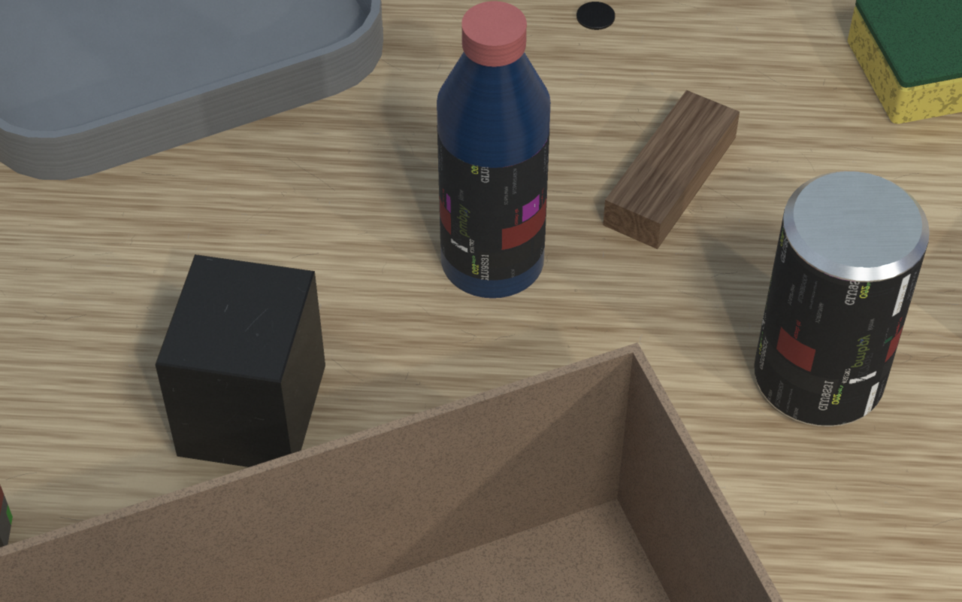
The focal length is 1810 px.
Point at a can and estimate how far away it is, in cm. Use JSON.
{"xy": [839, 296], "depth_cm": 81.6}
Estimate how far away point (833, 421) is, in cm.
89.0
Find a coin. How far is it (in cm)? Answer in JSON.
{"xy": [595, 15], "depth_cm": 108.1}
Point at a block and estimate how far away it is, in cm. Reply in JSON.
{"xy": [670, 169], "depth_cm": 97.8}
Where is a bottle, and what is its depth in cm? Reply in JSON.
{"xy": [493, 157], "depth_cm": 86.5}
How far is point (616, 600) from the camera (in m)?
0.835
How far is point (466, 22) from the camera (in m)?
0.835
